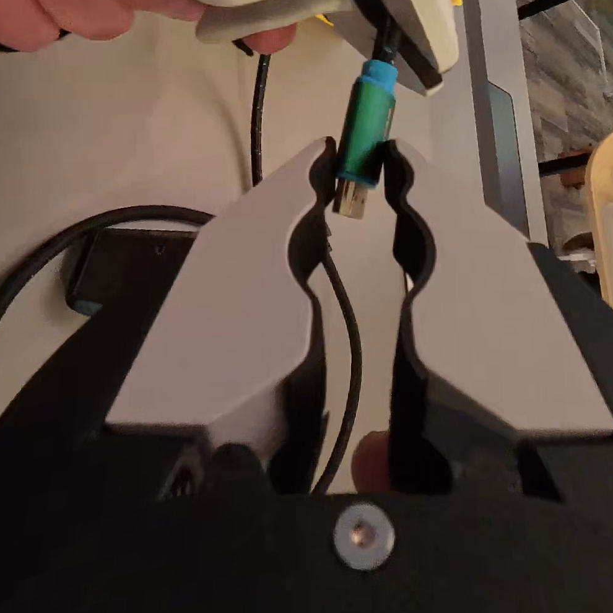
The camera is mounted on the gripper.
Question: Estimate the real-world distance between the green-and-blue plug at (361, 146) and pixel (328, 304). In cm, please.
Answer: Estimated: 25.1 cm.

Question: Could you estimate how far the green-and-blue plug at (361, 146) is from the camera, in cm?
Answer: About 12.4 cm from the camera.

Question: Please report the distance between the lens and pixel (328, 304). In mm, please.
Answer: Approximately 372 mm.

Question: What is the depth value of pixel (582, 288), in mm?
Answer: Looks like 81 mm.

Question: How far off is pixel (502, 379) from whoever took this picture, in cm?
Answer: Its depth is about 7.1 cm.

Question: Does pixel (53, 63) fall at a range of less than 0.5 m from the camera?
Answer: yes

